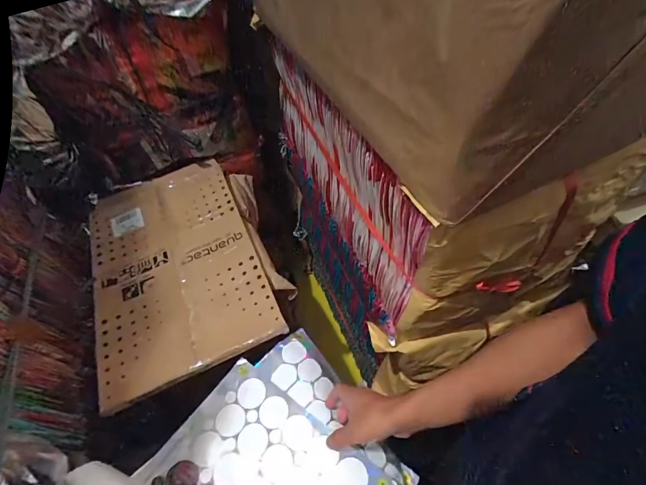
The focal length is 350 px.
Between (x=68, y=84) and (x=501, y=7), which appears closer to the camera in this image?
(x=501, y=7)

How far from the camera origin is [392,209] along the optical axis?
50.3cm

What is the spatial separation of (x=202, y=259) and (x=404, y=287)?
42.4cm

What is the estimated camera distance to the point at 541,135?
304 mm

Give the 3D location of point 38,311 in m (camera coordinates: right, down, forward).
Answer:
(-0.508, 0.122, 0.631)

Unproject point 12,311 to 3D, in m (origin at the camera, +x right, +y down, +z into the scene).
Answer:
(-0.506, 0.112, 0.575)

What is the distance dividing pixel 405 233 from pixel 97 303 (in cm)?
62.3

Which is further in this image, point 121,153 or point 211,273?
point 121,153

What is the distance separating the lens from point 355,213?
69.0 centimetres

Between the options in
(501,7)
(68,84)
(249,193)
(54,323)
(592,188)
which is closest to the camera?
(501,7)

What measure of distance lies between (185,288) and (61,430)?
0.954 feet

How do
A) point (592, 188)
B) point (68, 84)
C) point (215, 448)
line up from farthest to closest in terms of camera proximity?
point (68, 84) → point (215, 448) → point (592, 188)

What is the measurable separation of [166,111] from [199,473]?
0.71m

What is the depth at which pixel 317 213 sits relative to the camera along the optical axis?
50.35 inches

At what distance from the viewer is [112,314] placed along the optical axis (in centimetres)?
69.4

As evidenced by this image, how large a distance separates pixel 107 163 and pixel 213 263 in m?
0.42

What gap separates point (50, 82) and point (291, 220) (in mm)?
797

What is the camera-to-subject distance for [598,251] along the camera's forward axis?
0.67 meters

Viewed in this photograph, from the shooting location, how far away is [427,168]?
0.34 m

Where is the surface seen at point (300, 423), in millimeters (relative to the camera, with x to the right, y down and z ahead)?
(-38, 298, 582)

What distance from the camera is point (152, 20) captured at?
0.68m

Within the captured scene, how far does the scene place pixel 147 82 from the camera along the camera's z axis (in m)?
0.72

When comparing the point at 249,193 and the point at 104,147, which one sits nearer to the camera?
the point at 104,147
